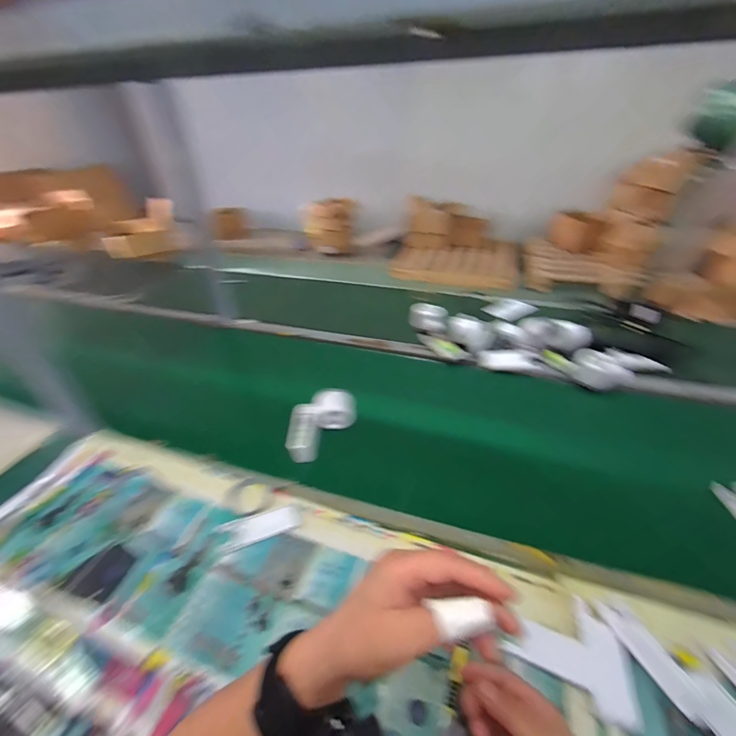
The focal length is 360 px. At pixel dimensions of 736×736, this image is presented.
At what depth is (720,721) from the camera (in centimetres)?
33.5

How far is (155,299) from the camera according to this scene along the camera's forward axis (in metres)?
1.131

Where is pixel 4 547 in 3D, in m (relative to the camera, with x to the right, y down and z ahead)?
(-0.495, 0.245, 0.496)

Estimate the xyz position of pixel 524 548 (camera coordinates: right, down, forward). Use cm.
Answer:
(20.4, 23.6, 47.5)

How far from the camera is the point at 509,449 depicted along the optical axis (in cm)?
70.0

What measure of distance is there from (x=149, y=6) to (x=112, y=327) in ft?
3.054

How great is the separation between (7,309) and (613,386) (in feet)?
5.252

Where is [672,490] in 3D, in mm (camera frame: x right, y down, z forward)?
(442, 178, 530)

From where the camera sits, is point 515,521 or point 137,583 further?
point 515,521

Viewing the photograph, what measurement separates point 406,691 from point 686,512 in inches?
17.47

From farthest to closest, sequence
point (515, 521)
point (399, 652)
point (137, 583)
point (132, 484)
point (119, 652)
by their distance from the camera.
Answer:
1. point (515, 521)
2. point (132, 484)
3. point (137, 583)
4. point (119, 652)
5. point (399, 652)

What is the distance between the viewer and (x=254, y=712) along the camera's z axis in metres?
0.246

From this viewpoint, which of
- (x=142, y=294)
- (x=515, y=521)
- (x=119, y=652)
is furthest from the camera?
(x=142, y=294)

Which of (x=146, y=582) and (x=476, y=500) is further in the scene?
(x=476, y=500)

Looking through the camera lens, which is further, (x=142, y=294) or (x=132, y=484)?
(x=142, y=294)

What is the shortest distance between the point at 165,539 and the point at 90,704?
6.66 inches

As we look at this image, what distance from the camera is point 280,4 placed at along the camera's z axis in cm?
23.2

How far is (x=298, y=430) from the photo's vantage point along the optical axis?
2.018 feet

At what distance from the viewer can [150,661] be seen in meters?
0.387

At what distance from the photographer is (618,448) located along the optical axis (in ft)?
1.989

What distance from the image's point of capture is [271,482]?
565 mm

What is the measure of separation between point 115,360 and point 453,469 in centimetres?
87.9

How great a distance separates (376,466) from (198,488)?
366mm
